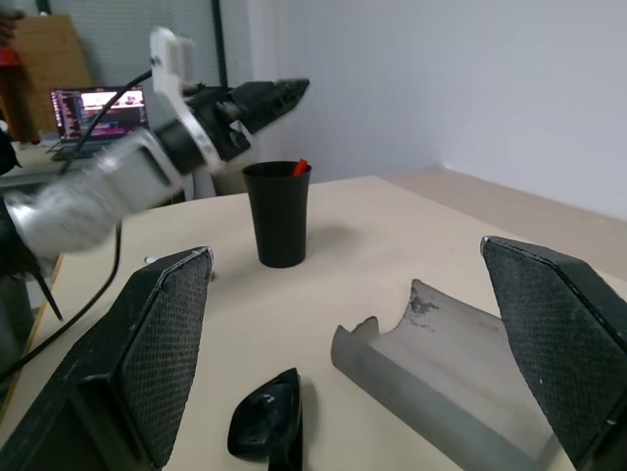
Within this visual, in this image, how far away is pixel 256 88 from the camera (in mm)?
339

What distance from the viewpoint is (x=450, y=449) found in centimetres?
23.2

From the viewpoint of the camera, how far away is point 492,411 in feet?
0.864

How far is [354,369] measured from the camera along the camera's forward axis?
11.32 inches

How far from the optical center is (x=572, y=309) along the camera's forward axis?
0.067m

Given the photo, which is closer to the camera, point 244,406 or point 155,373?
point 155,373

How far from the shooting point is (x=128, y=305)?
0.216ft

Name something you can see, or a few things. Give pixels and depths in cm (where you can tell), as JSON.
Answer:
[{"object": "red marker", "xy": [300, 168], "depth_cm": 45.6}, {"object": "cup", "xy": [280, 214]}]

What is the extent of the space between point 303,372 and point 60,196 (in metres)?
0.235

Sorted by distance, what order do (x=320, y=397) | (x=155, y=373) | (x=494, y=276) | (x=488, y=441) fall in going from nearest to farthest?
(x=155, y=373) < (x=494, y=276) < (x=488, y=441) < (x=320, y=397)

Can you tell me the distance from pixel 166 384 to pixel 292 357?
258 millimetres

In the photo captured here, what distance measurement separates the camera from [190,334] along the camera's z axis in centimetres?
8.3

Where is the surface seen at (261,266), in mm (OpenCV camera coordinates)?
(-61, 40, 470)

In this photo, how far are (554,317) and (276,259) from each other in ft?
1.307

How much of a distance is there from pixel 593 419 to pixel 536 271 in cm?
2.7

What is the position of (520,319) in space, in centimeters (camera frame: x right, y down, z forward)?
(4.5, 1.9, 8.3)

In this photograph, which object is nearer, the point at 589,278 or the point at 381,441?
the point at 589,278

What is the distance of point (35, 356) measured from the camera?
1.080ft
